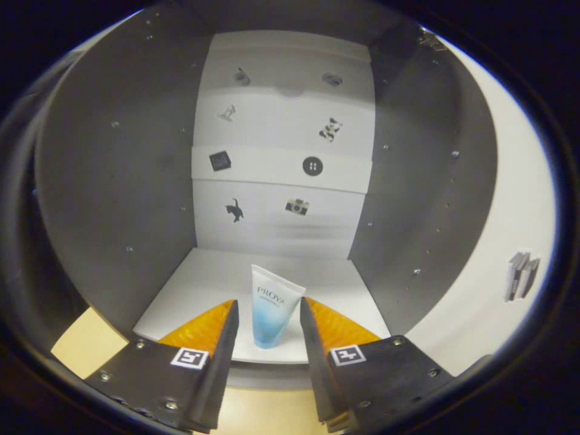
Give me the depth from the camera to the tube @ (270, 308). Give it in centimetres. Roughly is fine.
The depth is 15 centimetres.

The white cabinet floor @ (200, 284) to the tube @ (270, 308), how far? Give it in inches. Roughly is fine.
My estimate is 7 inches.

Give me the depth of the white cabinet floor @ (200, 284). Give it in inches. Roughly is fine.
About 10 inches.

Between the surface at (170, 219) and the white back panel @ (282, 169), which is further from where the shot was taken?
The white back panel @ (282, 169), by depth.

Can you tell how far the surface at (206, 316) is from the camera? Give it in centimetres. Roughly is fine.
About 11 centimetres.

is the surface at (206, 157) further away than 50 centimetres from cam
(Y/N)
N

